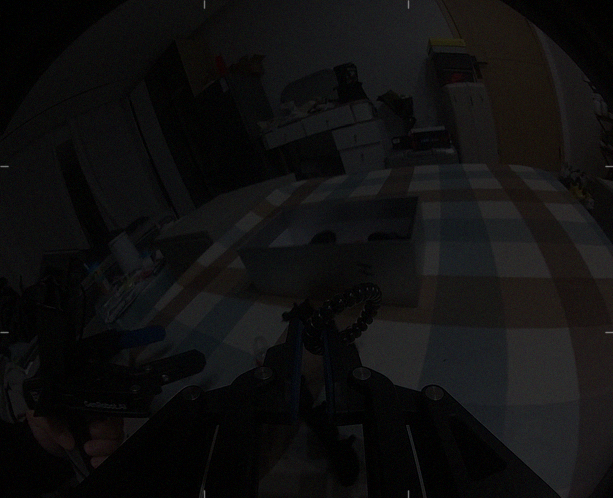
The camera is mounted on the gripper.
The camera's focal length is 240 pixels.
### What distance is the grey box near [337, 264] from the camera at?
19.5 cm

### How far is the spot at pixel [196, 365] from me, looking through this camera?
14.7 cm

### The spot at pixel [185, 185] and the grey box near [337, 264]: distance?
299.0 cm

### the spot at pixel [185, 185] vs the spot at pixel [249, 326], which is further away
The spot at pixel [185, 185]

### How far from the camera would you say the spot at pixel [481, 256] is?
20.1 cm

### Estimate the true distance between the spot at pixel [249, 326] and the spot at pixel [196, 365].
8.9 cm

